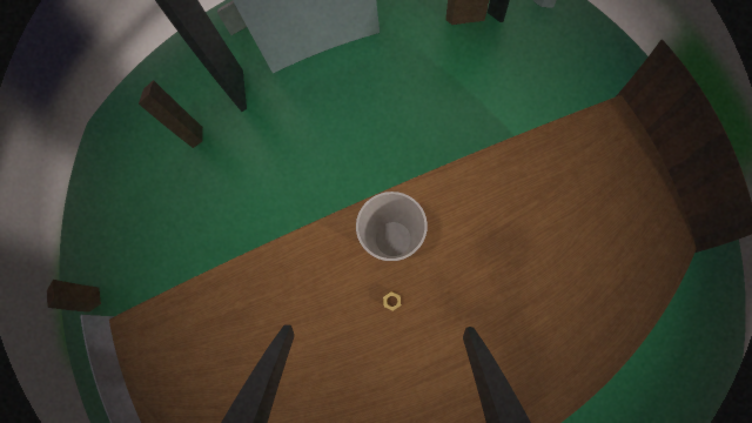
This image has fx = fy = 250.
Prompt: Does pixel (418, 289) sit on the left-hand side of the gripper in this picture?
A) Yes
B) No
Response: B

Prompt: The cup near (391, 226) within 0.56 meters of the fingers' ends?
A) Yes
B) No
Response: A

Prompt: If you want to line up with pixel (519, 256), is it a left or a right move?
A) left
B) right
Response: B

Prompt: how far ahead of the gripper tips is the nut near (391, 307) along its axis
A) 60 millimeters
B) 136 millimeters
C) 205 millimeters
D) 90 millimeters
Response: C

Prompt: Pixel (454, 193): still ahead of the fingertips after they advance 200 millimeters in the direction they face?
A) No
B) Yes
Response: B

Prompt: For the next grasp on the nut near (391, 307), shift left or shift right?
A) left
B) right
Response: B

